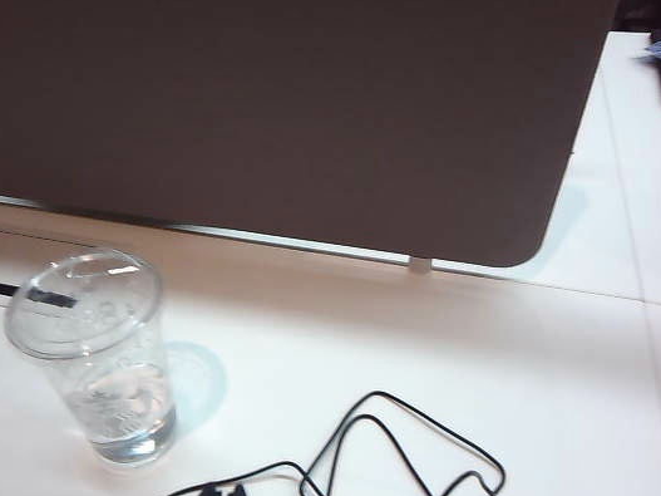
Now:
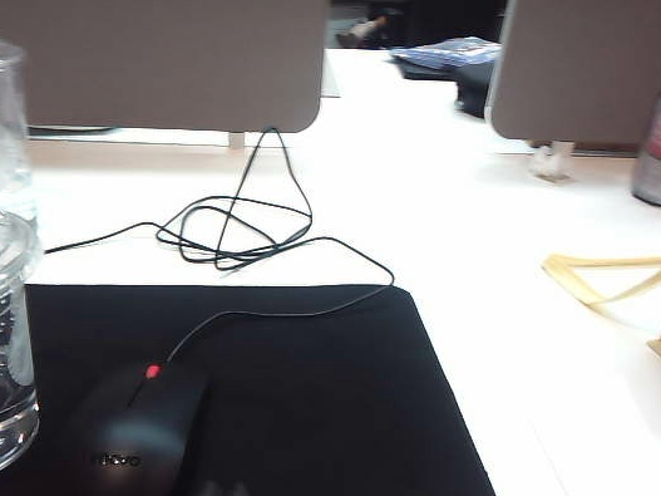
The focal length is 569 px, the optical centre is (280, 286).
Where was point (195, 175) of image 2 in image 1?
[361, 335]
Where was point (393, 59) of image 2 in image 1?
[650, 58]
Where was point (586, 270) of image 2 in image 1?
out of view
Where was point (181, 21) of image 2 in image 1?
[364, 149]
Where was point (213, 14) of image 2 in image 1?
[408, 145]
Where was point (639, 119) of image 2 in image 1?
out of view
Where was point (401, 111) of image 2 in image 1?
[658, 191]
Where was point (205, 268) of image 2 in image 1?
out of view
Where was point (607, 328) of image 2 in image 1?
out of view
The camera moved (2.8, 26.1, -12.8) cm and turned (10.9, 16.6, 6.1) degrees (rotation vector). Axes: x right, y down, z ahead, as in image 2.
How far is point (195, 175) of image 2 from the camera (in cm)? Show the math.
Match in image 1: (361, 335)
Lens distortion: small
Corrected for the turn = (361, 335) rotated by (-10.9, -16.6, -6.1) degrees = (206, 447)
Shift in y = 447 - 175 = 272 px
Pixels from centre = 447 - 286 = 161 px
Depth = (focal length * move down - pixels from centre * move ahead) / shift = (569 * 26.1 - 161 * (-12.8)) / 272 = (14850.9 - (-2060.8)) / 272 = 16911.7 / 272 = 62.2 cm
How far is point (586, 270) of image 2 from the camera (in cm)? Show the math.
Match in image 1: out of view, so can't triangulate
Estimated depth: about 46.3 cm
